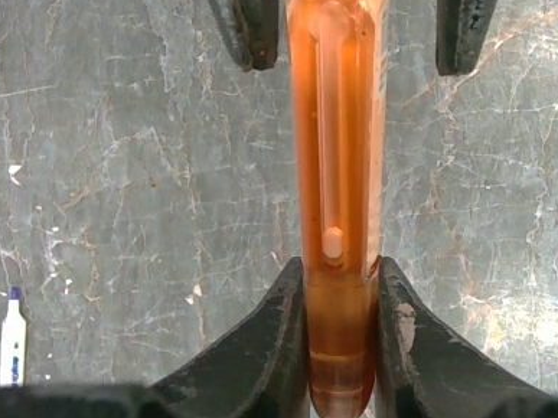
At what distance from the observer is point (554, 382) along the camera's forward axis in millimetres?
317

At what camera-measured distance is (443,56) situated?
8.7 cm

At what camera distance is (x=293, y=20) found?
0.08 meters

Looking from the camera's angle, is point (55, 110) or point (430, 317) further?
point (55, 110)

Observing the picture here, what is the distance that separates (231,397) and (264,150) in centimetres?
27.2

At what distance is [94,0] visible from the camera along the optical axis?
0.35 m

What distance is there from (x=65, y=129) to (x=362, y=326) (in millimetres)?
301

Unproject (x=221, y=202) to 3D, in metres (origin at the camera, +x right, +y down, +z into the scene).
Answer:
(-0.031, -0.004, 0.350)

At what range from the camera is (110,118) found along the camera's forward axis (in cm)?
36.0

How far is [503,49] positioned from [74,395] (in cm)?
30.9

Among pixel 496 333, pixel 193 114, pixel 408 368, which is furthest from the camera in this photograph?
pixel 193 114

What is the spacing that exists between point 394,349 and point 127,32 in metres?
0.30

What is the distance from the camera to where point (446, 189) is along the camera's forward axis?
0.32 metres

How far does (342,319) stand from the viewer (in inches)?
4.08

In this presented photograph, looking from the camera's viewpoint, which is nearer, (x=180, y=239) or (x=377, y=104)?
(x=377, y=104)

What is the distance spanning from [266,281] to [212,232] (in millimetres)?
40

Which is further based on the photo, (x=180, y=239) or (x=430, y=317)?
(x=180, y=239)

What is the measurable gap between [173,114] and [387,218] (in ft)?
0.43

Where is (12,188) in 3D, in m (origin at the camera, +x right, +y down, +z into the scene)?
(-0.153, -0.012, 0.381)

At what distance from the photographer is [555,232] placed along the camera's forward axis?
308mm

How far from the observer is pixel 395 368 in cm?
8.3

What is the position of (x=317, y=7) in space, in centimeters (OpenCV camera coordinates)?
(0.5, -2.5, 7.8)

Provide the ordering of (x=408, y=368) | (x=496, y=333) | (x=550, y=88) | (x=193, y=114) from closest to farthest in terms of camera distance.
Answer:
(x=408, y=368) → (x=550, y=88) → (x=496, y=333) → (x=193, y=114)
